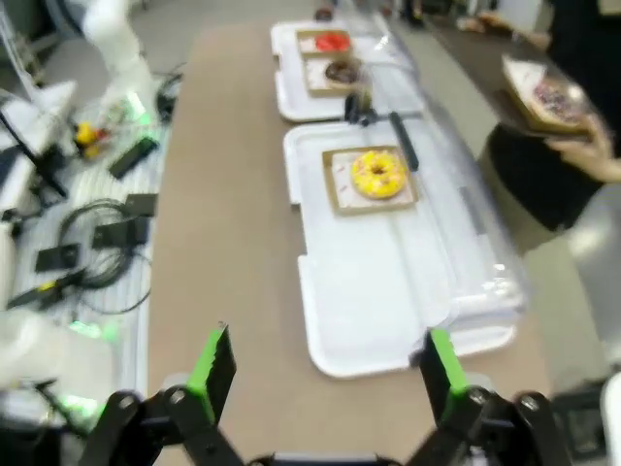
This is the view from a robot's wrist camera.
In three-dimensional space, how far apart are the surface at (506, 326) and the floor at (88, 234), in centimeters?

88.2 cm.

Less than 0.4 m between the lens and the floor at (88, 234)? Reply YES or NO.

NO.

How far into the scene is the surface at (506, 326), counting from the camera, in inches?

17.8 in.

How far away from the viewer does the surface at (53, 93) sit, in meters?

0.970 m.

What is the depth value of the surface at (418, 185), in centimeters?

37.2 cm.

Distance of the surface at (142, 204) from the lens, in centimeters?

76.3 cm.

